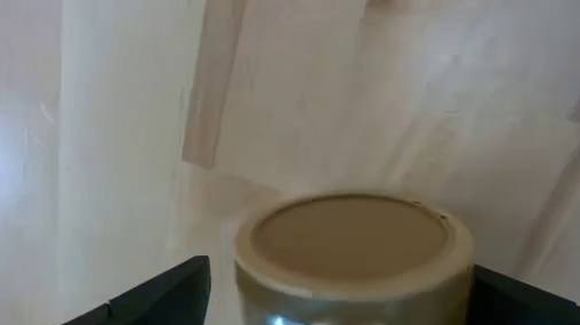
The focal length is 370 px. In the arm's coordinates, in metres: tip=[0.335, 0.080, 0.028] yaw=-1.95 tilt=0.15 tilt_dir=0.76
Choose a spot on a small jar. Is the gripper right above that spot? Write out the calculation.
Small jar: at (351, 268)
Going straight down, the gripper lands at: (330, 272)
Error right in the image ≈ 0.006 m
Error up in the image ≈ 0.013 m
Image right, in the arm's axes = (cos(yaw), sin(yaw)) = (cos(-1.95), sin(-1.95)) = (-0.370, -0.929)
Image up, in the arm's axes = (-sin(yaw), cos(yaw)) = (0.929, -0.370)
Move = error right · image right + error up · image up = 0.006 · (-0.370, -0.929) + 0.013 · (0.929, -0.370) = (0.010, -0.010) m
Goal = tip + move = (0.335, 0.080) + (0.010, -0.010) = (0.345, 0.070) m
Length of the move = √(0.010² + (-0.010)²) = 0.014 m
Lined up (within 0.02 m)? 0.014 < 0.02, so yes
